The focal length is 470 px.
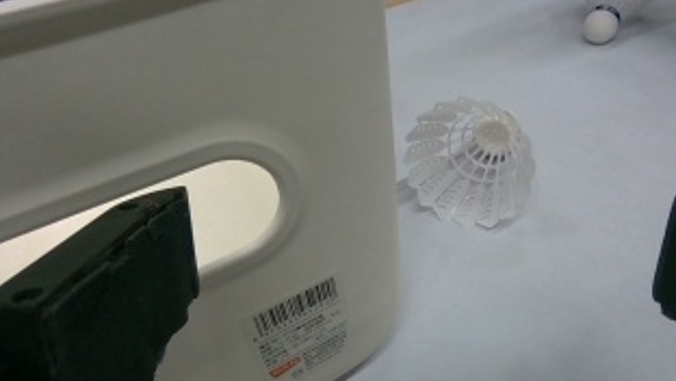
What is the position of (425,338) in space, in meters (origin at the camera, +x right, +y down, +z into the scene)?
(0.035, 0.060, 0.186)

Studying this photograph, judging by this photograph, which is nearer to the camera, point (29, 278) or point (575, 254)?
point (29, 278)

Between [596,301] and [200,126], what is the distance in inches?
6.76

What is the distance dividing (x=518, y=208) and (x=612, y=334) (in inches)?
3.07

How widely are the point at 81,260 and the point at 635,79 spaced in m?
0.360

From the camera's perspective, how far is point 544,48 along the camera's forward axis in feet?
1.217

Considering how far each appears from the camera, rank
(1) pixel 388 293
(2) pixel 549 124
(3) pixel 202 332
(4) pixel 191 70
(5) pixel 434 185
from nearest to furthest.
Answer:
(4) pixel 191 70, (3) pixel 202 332, (1) pixel 388 293, (5) pixel 434 185, (2) pixel 549 124

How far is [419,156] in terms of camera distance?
0.252m

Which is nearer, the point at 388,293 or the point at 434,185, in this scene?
the point at 388,293

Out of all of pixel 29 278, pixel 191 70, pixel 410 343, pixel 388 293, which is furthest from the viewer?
pixel 410 343

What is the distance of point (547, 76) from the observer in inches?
13.19

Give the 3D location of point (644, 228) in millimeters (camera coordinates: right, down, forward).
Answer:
(146, 18, 210)

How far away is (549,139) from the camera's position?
27.6 centimetres

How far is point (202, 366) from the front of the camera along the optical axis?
5.07 inches

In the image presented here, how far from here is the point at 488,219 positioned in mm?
231

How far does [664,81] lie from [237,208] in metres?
0.298

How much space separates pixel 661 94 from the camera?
0.970 feet

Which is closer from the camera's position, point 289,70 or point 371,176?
point 289,70

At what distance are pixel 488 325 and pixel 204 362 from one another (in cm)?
11.2

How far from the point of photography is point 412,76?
1.203ft

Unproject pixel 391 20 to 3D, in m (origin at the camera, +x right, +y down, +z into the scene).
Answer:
(0.054, -0.171, 0.469)

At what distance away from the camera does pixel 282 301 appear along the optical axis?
0.131 meters

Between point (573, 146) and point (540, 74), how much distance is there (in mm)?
94
